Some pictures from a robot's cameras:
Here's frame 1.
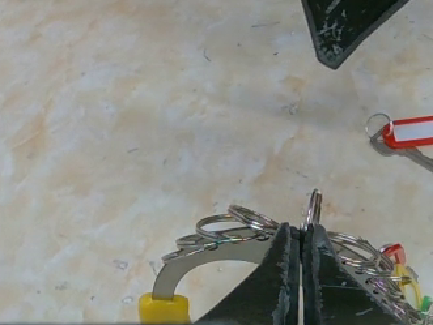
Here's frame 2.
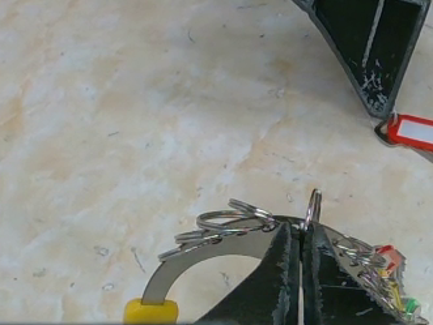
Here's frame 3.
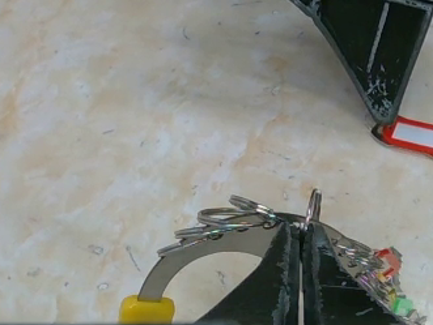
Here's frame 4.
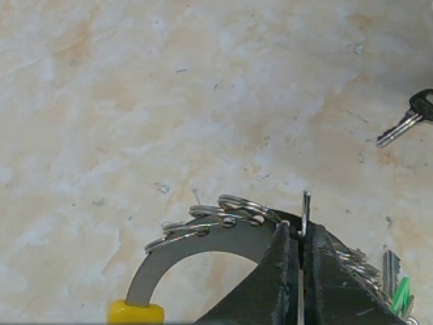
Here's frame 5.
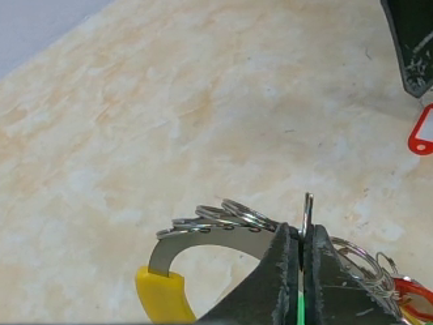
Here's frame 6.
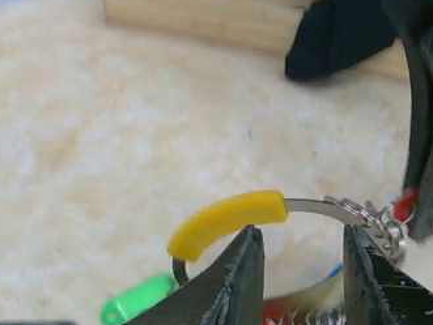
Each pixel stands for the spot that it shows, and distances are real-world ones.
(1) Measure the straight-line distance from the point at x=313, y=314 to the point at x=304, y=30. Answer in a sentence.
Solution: A string stretched from the point at x=313, y=314 to the point at x=304, y=30 would measure 11.8 inches.
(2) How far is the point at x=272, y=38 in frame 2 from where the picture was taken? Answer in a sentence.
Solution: Measured from the camera, the point at x=272, y=38 in frame 2 is 15.3 inches away.
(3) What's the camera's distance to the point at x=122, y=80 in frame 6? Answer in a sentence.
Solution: Seen from the camera, the point at x=122, y=80 in frame 6 lies at a depth of 19.5 inches.
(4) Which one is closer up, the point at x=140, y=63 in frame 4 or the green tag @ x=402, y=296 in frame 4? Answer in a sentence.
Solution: Between the point at x=140, y=63 in frame 4 and the green tag @ x=402, y=296 in frame 4, the one more in the foreground is the green tag @ x=402, y=296 in frame 4.
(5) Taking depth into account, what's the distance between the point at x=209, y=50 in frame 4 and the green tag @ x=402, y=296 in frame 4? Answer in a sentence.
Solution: The 3D distance between the point at x=209, y=50 in frame 4 and the green tag @ x=402, y=296 in frame 4 comes to 8.4 inches.
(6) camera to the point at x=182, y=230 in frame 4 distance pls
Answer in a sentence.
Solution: The depth of the point at x=182, y=230 in frame 4 is 6.1 inches.
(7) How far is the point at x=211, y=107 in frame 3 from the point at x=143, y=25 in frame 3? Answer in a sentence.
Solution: The distance from the point at x=211, y=107 in frame 3 to the point at x=143, y=25 in frame 3 is 4.6 inches.
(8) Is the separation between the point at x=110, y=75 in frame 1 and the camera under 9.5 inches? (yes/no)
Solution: no
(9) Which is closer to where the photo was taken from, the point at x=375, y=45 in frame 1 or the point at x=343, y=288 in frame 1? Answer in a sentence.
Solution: The point at x=375, y=45 in frame 1 and the point at x=343, y=288 in frame 1 differ in depth, and the closer of them is the point at x=343, y=288 in frame 1.
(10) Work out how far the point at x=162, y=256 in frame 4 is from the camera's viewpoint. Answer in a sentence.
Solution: The distance between the lens and the point at x=162, y=256 in frame 4 is 6.5 inches.
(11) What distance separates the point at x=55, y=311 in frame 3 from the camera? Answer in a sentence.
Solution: By my estimate, the point at x=55, y=311 in frame 3 is 11.8 inches from the camera.
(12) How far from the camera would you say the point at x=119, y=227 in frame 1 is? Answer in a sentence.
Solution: Along the camera's viewing axis, the point at x=119, y=227 in frame 1 is 13.6 inches out.
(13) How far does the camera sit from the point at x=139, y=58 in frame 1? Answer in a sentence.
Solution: From where the picture was taken, the point at x=139, y=58 in frame 1 is about 17.6 inches away.
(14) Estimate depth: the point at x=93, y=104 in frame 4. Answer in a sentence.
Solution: Measured from the camera, the point at x=93, y=104 in frame 4 is 14.1 inches away.
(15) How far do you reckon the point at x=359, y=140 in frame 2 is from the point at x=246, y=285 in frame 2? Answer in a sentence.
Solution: The real-world distance between the point at x=359, y=140 in frame 2 and the point at x=246, y=285 in frame 2 is approximately 9.2 inches.
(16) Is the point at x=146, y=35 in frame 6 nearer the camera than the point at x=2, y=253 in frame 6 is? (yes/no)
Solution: no
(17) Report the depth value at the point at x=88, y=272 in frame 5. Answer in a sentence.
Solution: The camera is separated from the point at x=88, y=272 in frame 5 by 14.2 inches.
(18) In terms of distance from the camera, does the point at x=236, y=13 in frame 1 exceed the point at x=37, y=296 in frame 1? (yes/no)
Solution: yes
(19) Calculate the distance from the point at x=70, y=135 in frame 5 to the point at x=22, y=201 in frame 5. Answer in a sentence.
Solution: Measured point to point, the point at x=70, y=135 in frame 5 and the point at x=22, y=201 in frame 5 are 2.9 inches apart.
